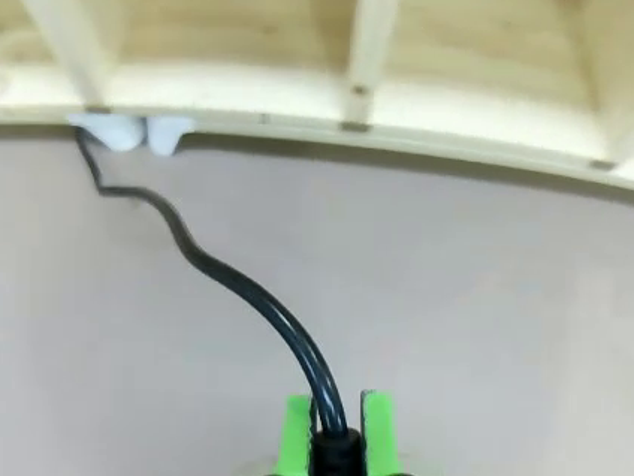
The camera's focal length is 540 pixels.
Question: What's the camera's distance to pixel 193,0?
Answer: 15.6 inches.

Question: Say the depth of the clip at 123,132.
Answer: 16.3 inches.

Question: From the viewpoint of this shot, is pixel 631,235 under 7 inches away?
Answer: No.

